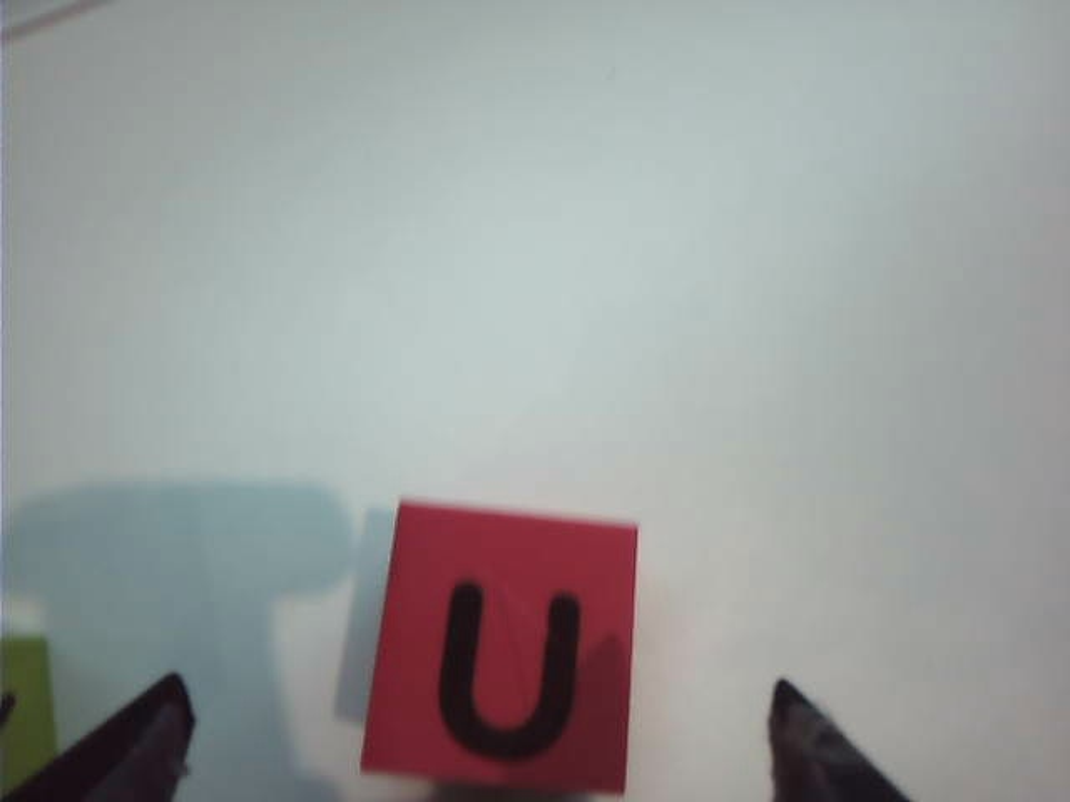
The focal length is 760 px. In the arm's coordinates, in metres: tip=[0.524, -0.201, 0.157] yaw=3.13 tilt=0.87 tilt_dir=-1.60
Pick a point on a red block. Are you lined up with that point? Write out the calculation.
Red block: at (504, 664)
Going straight down, the gripper lands at: (492, 702)
Offset right in the image ≈ 0.001 m
Offset up in the image ≈ 0.007 m
Image right, in the arm's axes = (cos(yaw), sin(yaw)) = (cos(3.13), sin(3.13)) = (-1.000, 0.012)
Image up, in the arm's axes = (-sin(yaw), cos(yaw)) = (-0.012, -1.000)
Move = offset right · image right + offset up · image up = 0.001 · (-1.000, 0.012) + 0.007 · (-0.012, -1.000) = (-0.001, -0.007) m
Goal = tip + move = (0.524, -0.201) + (-0.001, -0.007) = (0.523, -0.208) m
Distance to move = √((-0.001)² + (-0.007)²) = 0.007 m
Lined up (within 0.02 m)? 0.007 < 0.02, so yes
